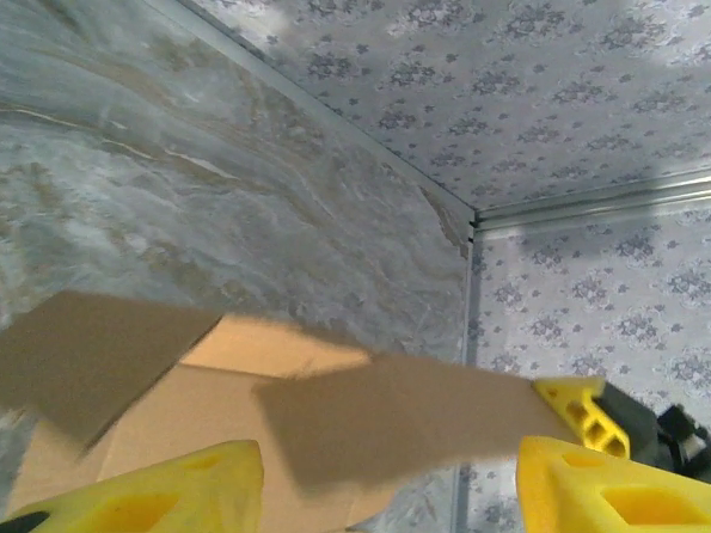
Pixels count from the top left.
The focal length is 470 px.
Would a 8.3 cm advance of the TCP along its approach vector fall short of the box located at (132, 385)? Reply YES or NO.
NO.
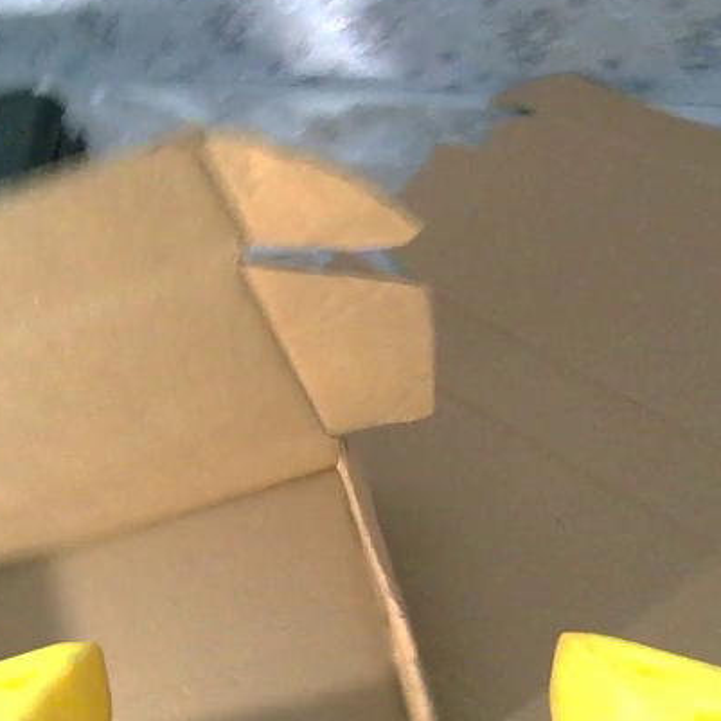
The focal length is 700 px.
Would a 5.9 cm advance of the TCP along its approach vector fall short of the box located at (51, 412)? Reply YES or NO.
YES.
